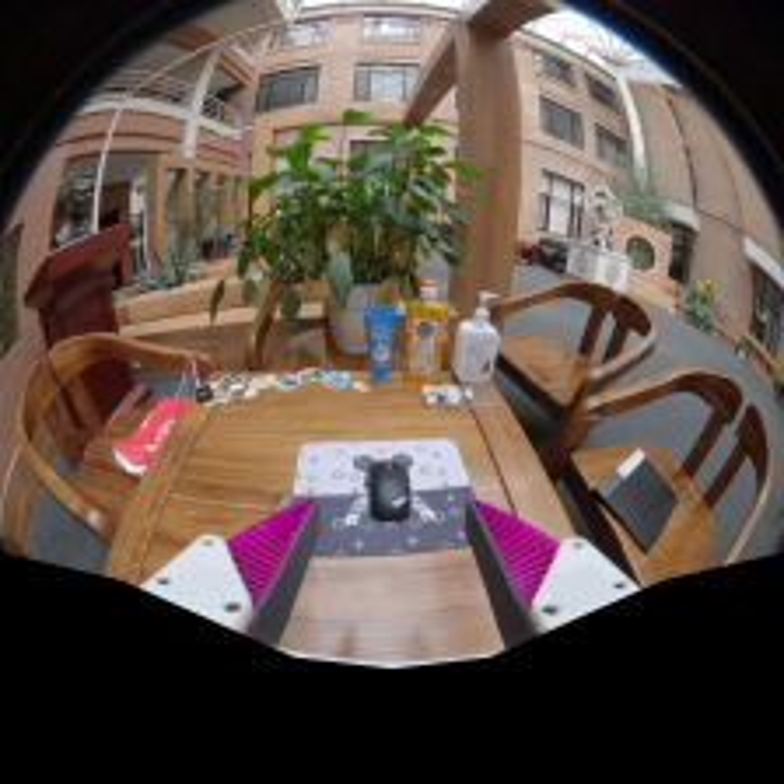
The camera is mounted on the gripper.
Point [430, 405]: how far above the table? Roughly 0.0 centimetres.
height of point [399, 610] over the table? Roughly 0.0 centimetres.
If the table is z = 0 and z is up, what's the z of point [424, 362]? Roughly 5.3 centimetres.
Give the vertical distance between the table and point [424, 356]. Roughly 6.7 centimetres.
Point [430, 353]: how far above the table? Roughly 7.5 centimetres.
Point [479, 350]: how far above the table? Roughly 8.4 centimetres.
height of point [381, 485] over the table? Roughly 3.2 centimetres.
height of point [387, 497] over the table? Roughly 3.0 centimetres.
